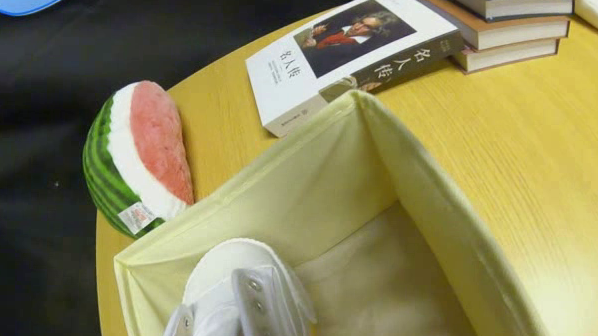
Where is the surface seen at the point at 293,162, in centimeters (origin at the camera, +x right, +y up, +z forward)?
(-0.3, 0.4, 18.5)

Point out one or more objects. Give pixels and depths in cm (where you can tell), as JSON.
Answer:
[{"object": "yellow wooden table", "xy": [577, 168]}, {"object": "white canvas high-top shoe", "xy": [237, 329]}, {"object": "open cream fabric storage box", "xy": [496, 310]}, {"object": "loose book", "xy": [347, 54], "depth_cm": 36.6}, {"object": "watermelon-slice plush", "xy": [138, 159], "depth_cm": 35.9}]

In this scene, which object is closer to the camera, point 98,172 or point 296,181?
point 296,181

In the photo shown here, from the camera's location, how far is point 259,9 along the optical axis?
594mm

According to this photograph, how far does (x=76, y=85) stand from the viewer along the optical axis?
543 millimetres

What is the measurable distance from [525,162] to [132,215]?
0.44 m

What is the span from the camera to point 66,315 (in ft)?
1.94

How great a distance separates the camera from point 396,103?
0.38 m

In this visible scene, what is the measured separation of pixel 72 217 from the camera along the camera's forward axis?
72.0 centimetres

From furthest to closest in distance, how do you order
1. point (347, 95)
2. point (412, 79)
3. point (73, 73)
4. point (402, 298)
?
point (73, 73)
point (412, 79)
point (402, 298)
point (347, 95)

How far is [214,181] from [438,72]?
0.33 meters

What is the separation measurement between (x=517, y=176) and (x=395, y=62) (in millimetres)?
186

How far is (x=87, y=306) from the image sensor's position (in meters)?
0.65

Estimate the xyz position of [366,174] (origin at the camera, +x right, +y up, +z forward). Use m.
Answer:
(0.047, -0.004, 0.228)

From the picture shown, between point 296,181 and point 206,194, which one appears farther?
point 206,194

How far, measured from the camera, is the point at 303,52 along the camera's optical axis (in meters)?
0.41

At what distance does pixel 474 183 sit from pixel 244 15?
553mm

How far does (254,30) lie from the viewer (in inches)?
24.84
